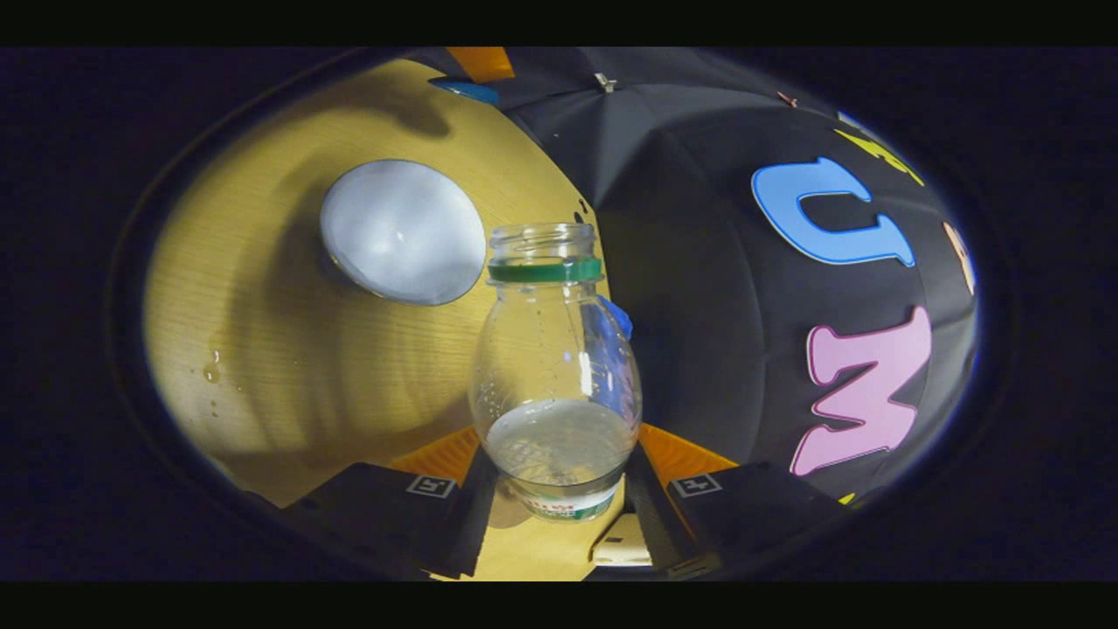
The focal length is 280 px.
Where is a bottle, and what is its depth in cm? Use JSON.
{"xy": [556, 378], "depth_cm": 8.6}
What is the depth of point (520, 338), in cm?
8.6
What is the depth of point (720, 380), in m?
0.414
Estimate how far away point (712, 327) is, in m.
0.434
